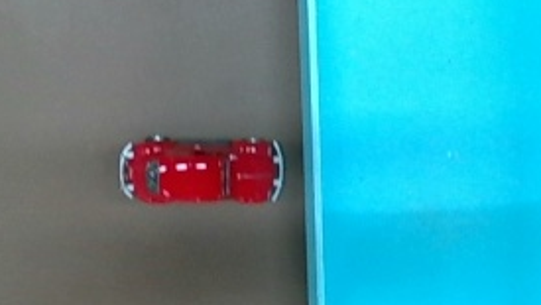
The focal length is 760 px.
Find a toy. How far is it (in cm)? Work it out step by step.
Position in the image: (166, 170)
Endpoints: (120, 170), (282, 170)
Span in pixels = 282 - 120 = 162 px
True span: about 11.5 cm
Depth = focal length * true span / span in pixels = 760 * 11.5 / 162 = 54.0 cm
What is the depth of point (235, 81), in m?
0.56
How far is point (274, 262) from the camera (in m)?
0.58
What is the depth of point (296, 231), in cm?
57.5
